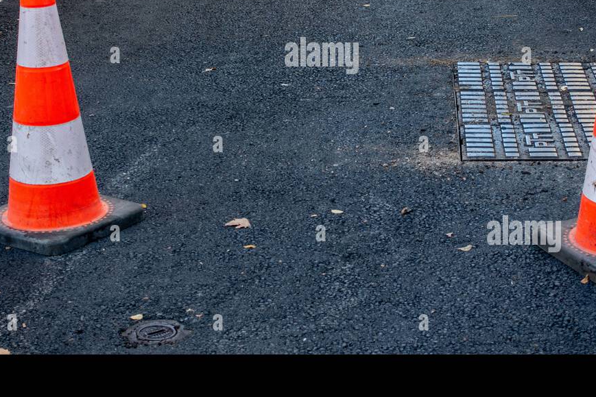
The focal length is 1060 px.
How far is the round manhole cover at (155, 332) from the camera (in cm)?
360.2
